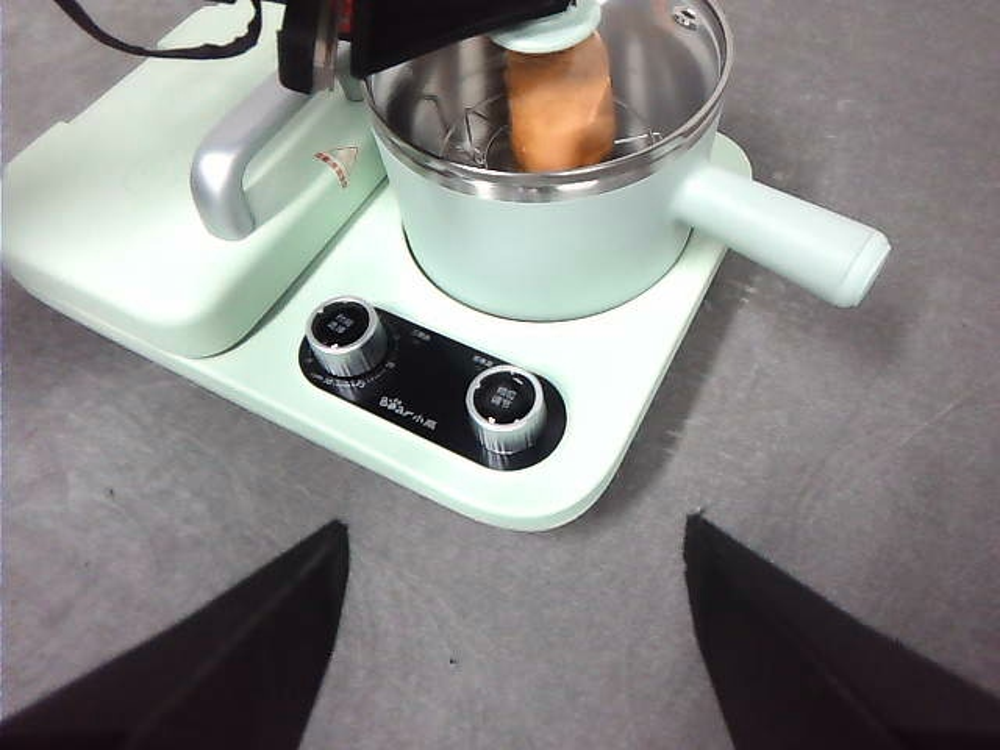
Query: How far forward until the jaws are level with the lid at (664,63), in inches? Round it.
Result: I'd say 10in.
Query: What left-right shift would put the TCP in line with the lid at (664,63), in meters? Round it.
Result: 0.07m right to line up with the lid at (664,63).
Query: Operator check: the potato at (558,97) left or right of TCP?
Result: Should be right.
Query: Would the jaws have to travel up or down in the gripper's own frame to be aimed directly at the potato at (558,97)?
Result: For pointing at the potato at (558,97), the required vertical shift in the end effector's frame is up.
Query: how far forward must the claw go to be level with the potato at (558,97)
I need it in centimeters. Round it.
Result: Close to 22cm.
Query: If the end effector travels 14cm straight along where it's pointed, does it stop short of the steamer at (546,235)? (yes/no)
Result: Yes
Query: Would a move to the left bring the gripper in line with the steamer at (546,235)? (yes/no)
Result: No
